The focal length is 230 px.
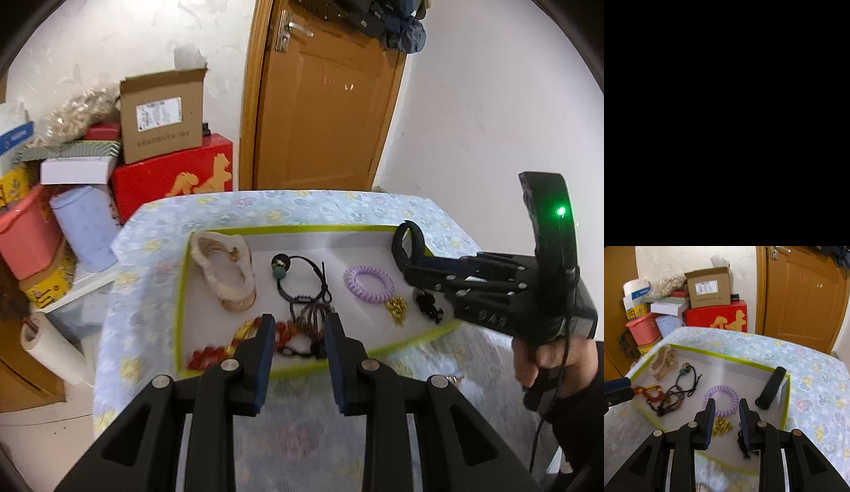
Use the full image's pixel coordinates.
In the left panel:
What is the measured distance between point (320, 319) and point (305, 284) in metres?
0.046

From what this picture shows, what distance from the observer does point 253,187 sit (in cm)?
98.3

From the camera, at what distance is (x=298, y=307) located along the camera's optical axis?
0.698ft

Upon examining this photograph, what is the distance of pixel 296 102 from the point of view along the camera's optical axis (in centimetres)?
78.6

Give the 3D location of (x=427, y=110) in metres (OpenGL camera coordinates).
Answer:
(0.747, 0.863, -0.986)

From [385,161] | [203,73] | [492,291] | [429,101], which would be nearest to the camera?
[492,291]

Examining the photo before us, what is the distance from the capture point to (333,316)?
0.376ft

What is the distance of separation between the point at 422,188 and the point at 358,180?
0.414m

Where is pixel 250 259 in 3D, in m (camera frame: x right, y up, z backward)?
(-0.042, 0.000, -0.200)

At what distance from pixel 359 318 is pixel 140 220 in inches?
12.47

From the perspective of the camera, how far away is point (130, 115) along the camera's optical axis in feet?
1.306

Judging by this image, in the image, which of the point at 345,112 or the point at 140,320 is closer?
the point at 140,320

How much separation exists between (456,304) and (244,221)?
264mm

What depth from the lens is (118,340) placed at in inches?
6.01

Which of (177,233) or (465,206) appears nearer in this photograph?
(177,233)

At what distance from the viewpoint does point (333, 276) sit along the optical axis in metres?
0.249

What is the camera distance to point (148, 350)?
0.156m
